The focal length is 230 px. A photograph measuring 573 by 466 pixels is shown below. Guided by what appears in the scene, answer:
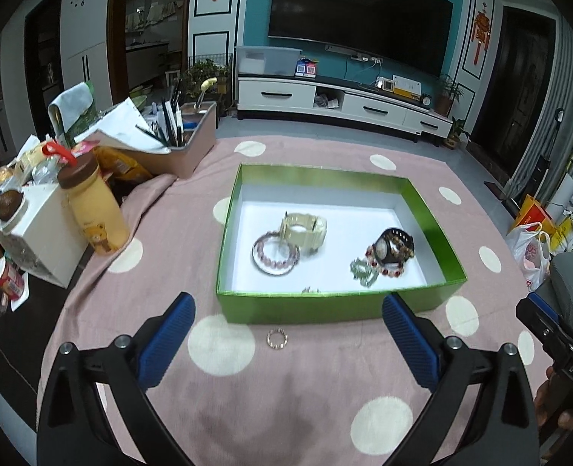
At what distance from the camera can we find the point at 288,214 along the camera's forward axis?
0.328 metres

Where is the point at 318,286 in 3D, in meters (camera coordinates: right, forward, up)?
(0.040, 0.278, -0.066)

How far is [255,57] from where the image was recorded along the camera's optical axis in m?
1.351

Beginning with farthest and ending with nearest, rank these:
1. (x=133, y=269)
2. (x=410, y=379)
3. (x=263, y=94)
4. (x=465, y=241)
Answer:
(x=263, y=94) > (x=465, y=241) > (x=133, y=269) > (x=410, y=379)

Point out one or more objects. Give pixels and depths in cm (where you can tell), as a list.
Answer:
- gold ring (277, 339)
- green box (337, 309): 21.5 cm
- pink cloth (288, 396): 18.7 cm

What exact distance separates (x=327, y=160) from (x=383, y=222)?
7.90 inches

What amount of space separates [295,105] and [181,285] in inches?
69.31

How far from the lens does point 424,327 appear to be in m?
0.076

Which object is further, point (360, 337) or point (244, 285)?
point (244, 285)

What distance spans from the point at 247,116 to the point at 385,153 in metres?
1.516

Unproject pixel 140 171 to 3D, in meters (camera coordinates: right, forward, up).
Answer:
(-0.265, 0.348, 0.110)

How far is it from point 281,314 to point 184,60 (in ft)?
7.302

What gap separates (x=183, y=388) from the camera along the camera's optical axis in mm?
177

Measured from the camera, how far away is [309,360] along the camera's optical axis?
0.215 m

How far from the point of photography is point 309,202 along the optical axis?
37.4cm

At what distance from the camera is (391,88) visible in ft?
5.581

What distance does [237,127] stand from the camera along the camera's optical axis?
5.344 feet

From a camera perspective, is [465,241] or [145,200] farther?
[465,241]
